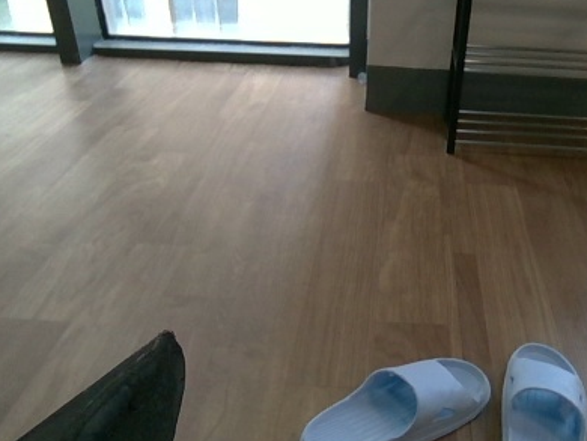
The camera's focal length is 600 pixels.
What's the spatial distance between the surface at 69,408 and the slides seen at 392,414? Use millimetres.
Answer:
About 627 millimetres, straight-line.
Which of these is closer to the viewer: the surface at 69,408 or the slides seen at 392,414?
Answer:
The surface at 69,408.
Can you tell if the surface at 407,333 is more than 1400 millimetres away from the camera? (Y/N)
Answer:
N
